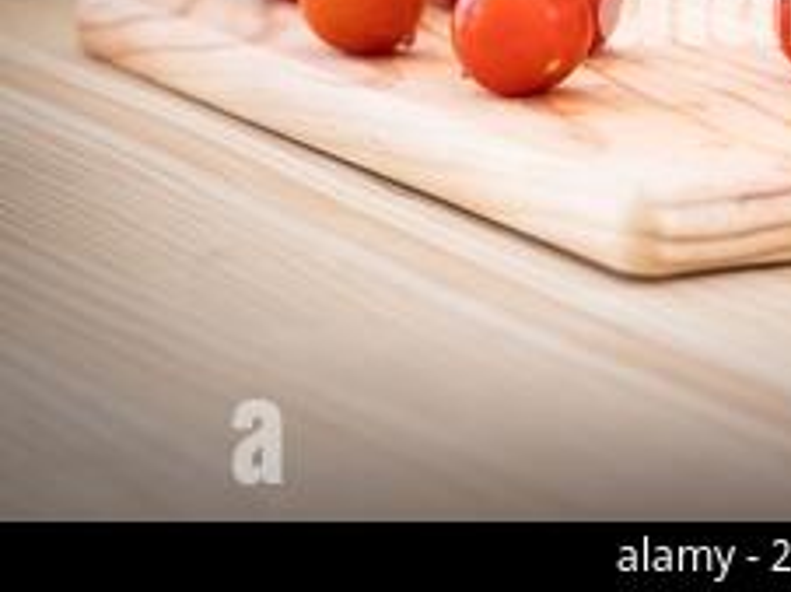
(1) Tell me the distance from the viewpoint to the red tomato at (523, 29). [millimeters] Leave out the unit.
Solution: 918
